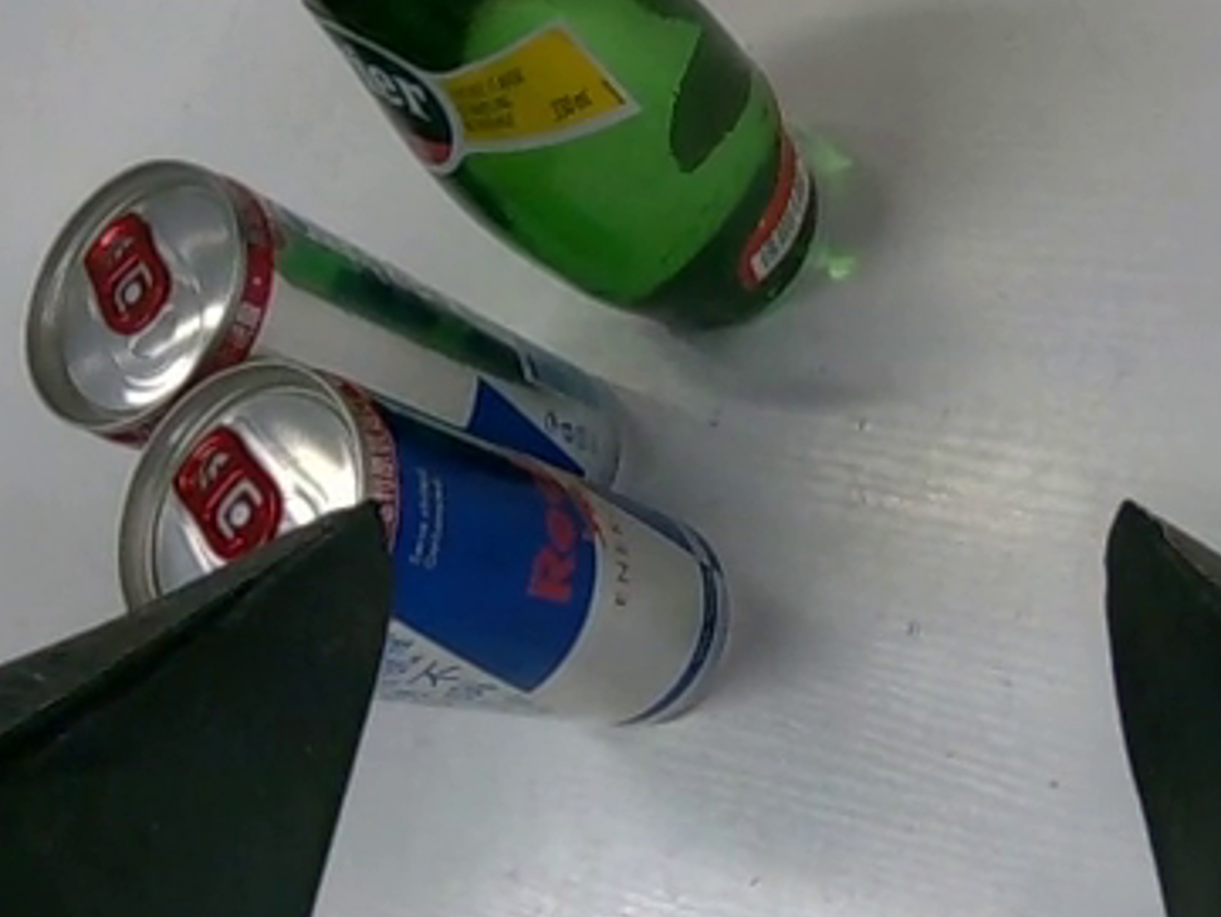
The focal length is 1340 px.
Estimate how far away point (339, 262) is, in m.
0.25
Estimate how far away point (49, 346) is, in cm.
23.9
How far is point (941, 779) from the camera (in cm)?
28.9
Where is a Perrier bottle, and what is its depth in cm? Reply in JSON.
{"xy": [576, 99], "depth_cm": 24.5}
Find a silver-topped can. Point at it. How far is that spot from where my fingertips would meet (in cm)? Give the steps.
Where the fingertips would meet: at (741, 547), depth ≈ 14.9 cm
Silver-topped can: at (553, 593), depth ≈ 24.8 cm
Forward = object depth − fingertip depth = 24.8 − 14.9 = 9.9 cm
Right of the fingertips ≈ -3.9 cm
Down from the fingertips ≈ 2.1 cm
Total distance = √(forward² + right² + down²) = √(9.9² + (-3.9)² + 2.1²) = 10.8 cm
